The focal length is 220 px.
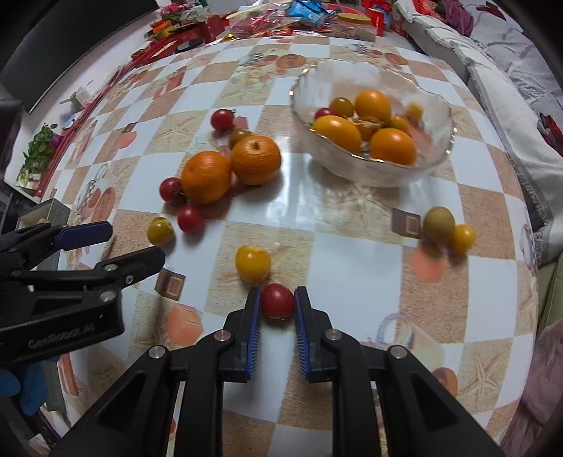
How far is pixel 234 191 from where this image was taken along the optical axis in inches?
6.32

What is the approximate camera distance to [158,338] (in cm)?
13.1

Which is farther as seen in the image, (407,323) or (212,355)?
(407,323)

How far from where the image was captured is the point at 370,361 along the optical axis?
6.5 centimetres

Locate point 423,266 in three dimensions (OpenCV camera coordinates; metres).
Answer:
(0.101, 0.019, 0.123)

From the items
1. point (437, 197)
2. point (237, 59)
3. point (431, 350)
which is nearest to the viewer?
point (431, 350)

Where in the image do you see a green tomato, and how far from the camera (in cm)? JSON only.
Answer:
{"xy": [438, 224], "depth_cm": 11.1}

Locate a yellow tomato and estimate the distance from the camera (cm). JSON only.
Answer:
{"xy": [252, 263], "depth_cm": 12.2}

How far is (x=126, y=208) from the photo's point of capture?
0.17 m

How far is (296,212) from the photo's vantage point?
148 millimetres

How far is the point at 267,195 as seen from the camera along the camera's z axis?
155mm

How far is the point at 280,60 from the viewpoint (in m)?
0.23

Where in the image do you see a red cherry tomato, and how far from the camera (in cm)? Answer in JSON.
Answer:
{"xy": [277, 300], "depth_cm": 11.4}

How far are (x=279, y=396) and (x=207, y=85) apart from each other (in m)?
0.34

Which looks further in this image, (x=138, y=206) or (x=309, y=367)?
(x=138, y=206)

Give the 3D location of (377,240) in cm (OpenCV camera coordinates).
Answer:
(6.7, 0.1, 13.4)

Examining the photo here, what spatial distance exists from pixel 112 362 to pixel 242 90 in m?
0.31

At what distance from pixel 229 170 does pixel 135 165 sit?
0.14 metres

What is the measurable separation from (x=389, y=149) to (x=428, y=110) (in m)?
0.08

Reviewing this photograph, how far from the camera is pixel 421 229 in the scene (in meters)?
0.13

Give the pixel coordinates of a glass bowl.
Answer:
(436, 154)
